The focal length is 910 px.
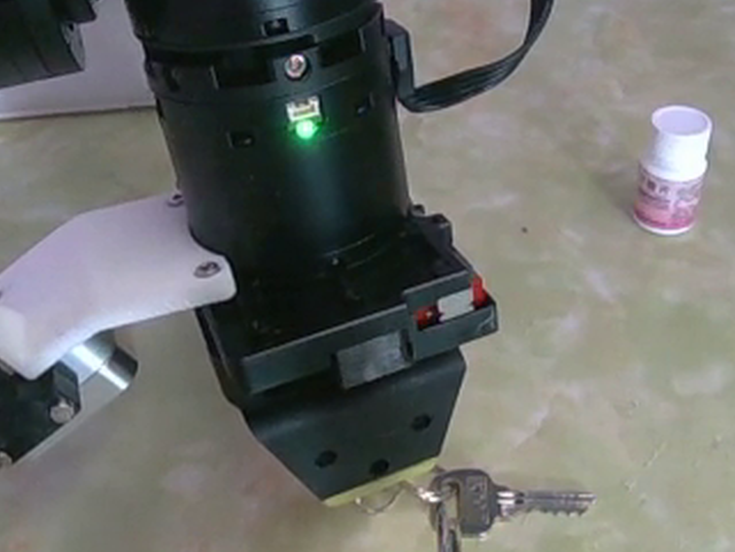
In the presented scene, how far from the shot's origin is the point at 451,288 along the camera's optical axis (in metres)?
0.207

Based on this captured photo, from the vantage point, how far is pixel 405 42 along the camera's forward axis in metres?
0.218

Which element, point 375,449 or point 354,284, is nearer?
point 354,284

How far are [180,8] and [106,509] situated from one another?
0.617 ft

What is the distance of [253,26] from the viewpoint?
18.0 centimetres

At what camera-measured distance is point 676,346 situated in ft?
1.127

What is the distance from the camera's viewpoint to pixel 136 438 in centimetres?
32.9

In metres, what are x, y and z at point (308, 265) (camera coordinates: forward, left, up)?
(0.210, 0.013, 0.002)

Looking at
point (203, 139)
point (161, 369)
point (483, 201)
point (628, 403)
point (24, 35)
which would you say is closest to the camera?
point (24, 35)

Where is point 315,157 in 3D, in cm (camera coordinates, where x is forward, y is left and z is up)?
(19.8, 1.1, 2.5)

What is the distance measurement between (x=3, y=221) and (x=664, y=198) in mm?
306

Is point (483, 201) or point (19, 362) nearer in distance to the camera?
point (19, 362)

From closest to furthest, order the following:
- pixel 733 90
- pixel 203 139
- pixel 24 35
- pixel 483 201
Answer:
pixel 24 35 → pixel 203 139 → pixel 483 201 → pixel 733 90

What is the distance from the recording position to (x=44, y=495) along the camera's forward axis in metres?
0.312

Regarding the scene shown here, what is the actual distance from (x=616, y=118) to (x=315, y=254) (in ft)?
1.027

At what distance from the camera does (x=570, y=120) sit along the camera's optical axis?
47.7 cm

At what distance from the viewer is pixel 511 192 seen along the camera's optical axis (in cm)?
43.0

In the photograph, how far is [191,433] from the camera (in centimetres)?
32.9

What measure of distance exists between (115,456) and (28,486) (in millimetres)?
30

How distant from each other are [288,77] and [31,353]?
86mm

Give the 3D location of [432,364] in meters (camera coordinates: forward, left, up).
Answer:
(0.231, -0.017, -0.023)

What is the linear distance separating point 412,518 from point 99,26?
318mm

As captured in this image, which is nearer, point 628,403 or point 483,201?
point 628,403
